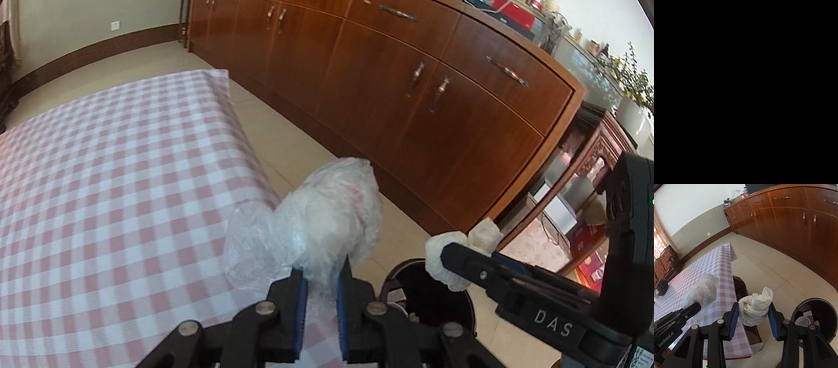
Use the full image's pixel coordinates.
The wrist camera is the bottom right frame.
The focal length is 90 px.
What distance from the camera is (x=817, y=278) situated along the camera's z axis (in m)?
0.600

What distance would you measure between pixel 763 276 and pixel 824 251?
0.594 metres

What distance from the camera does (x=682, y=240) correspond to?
1950 millimetres

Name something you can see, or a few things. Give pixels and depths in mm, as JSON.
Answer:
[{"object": "white cup", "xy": [802, 321], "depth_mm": 349}, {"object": "pale tiled floor", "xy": [766, 268], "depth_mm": 901}, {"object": "black trash bin", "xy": [817, 317], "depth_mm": 362}]

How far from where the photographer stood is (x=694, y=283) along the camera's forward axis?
0.335 meters

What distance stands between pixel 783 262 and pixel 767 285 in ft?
1.120

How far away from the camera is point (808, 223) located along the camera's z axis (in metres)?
0.435

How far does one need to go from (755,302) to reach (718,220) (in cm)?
276.2

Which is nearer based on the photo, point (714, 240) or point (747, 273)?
point (747, 273)

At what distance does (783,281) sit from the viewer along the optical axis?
71.8 centimetres

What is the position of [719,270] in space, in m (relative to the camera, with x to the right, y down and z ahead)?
(-0.098, -0.023, 0.319)

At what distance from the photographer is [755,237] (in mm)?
1372

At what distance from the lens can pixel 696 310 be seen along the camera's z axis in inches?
5.19

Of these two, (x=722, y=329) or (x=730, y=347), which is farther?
(x=730, y=347)

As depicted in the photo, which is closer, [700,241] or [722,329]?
[722,329]

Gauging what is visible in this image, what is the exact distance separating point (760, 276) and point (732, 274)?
341mm

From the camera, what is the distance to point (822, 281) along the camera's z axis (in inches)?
22.00

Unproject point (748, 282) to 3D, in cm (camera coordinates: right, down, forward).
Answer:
(2.2, 6.3, 85.6)
